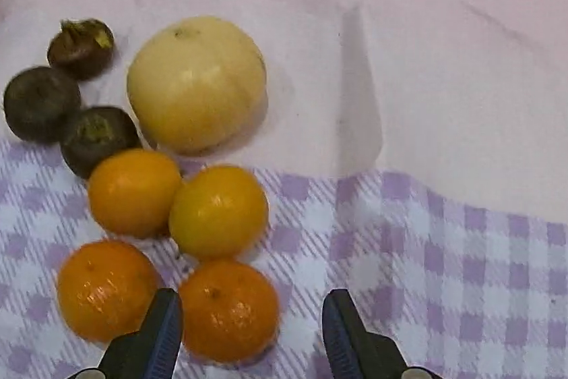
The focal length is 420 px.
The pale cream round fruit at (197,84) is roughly 6.2 centimetres across.
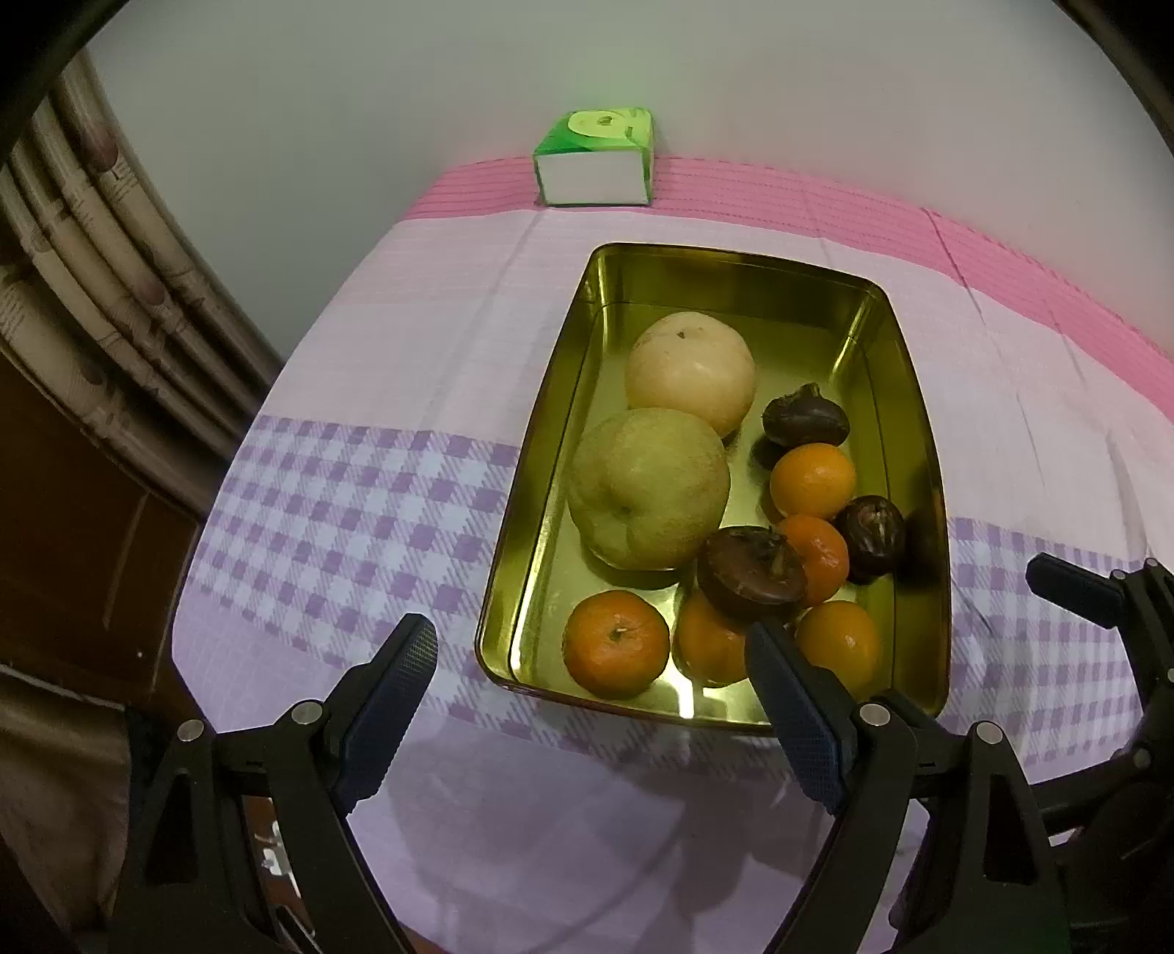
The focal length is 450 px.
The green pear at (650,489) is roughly 6.1 centimetres across.
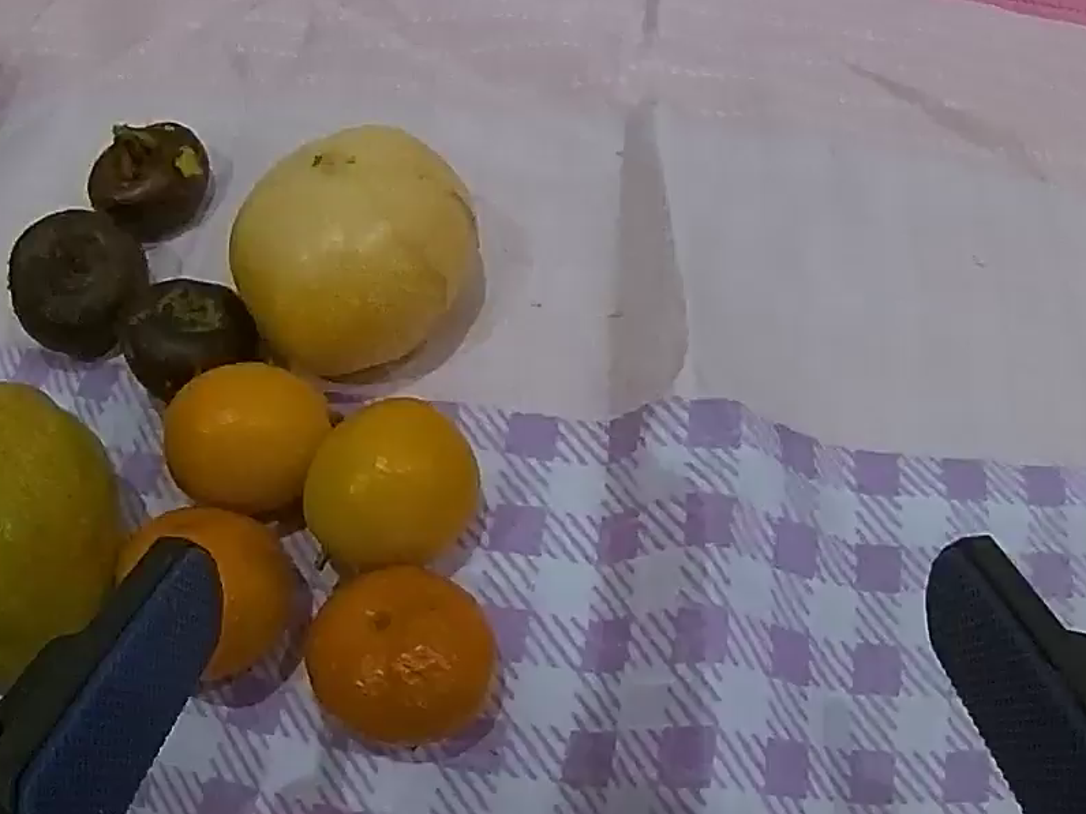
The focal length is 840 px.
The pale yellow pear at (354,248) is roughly 6.1 centimetres across.
